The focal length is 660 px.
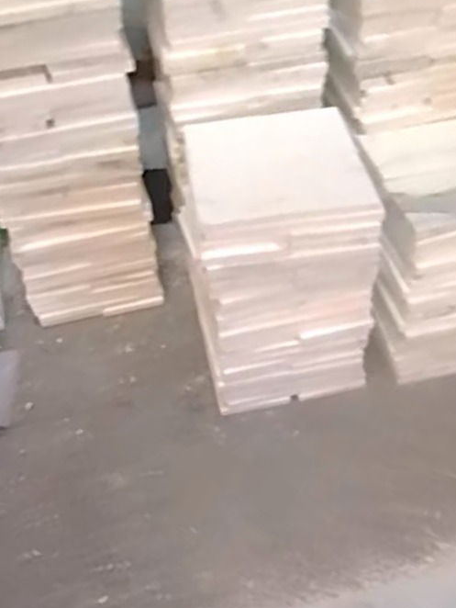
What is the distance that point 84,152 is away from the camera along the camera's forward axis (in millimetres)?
658

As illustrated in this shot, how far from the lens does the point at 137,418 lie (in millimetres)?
689

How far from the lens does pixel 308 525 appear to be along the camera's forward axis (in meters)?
0.592

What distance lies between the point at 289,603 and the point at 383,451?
0.184 metres

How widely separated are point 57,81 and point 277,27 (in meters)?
0.206

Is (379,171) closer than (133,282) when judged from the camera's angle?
Yes

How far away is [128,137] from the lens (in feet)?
2.165

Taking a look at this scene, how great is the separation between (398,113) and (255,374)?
1.024ft

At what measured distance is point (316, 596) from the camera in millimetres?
545

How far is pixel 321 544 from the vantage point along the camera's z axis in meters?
0.579

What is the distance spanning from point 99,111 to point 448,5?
1.116 ft

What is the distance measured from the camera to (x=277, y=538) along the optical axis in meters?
0.584

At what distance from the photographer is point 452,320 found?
65.9 centimetres

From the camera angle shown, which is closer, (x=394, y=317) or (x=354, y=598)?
(x=354, y=598)

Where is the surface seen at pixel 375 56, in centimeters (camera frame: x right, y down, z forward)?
(14.2, -23.7, 66.5)

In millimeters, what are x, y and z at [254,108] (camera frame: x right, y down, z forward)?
(26, -189, 667)

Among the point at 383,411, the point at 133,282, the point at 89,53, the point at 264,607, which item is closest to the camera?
the point at 264,607

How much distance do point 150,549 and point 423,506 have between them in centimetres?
25.6

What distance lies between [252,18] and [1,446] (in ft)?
1.583

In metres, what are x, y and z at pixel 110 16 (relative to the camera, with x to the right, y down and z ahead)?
(-0.100, -0.242, 0.580)

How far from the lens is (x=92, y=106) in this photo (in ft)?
2.075

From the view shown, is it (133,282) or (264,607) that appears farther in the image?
(133,282)

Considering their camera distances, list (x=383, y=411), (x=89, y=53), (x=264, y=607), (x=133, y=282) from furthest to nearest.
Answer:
(x=133, y=282)
(x=383, y=411)
(x=89, y=53)
(x=264, y=607)
